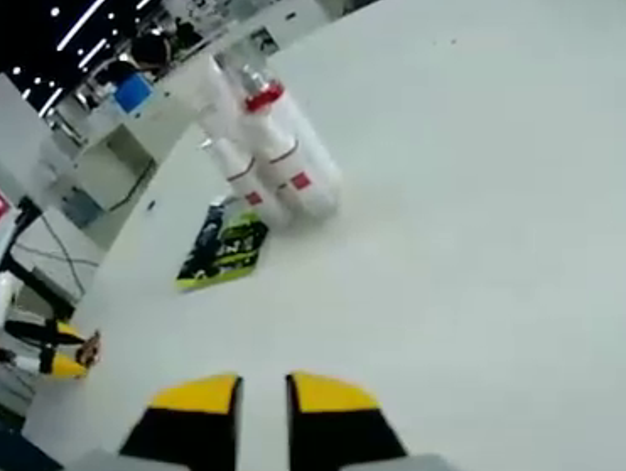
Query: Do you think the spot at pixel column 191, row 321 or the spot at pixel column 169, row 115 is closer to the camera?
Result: The spot at pixel column 191, row 321 is closest.
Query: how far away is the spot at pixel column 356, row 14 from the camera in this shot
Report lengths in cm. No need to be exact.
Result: It's 90 centimeters away.
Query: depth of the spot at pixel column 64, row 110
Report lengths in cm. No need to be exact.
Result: About 386 centimeters from the camera.
